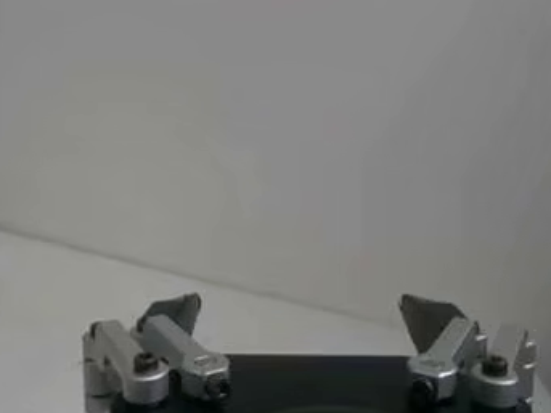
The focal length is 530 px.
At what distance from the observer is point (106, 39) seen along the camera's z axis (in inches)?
21.28

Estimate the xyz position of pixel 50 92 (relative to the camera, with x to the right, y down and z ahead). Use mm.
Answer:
(-243, -123, 562)

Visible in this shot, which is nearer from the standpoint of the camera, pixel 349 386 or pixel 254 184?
pixel 349 386

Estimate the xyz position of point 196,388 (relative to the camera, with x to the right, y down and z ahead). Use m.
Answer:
(-0.022, 0.050, 0.147)

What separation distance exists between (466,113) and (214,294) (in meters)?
0.31

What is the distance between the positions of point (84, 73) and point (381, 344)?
1.353 ft

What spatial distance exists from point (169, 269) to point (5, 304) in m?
0.17

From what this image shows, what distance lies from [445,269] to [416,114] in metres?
0.16

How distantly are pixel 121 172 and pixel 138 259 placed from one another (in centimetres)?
9.8

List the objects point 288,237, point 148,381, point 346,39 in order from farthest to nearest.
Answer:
point 288,237 → point 346,39 → point 148,381

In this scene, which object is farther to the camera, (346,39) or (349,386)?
(346,39)

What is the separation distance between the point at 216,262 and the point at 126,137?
0.17 meters

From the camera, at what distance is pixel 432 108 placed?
0.51m

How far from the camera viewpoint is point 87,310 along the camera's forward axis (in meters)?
0.47

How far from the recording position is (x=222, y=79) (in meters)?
0.53

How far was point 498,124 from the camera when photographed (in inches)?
19.64

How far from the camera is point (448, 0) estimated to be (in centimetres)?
48.1

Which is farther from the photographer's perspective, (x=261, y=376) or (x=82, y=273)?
(x=82, y=273)

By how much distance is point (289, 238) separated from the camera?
556 millimetres

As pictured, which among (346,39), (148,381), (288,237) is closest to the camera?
(148,381)

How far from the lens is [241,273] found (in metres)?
0.57

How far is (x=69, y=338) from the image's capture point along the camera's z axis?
0.42 m

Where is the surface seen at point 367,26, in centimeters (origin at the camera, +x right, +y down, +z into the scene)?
(8.8, -17.3, 49.8)
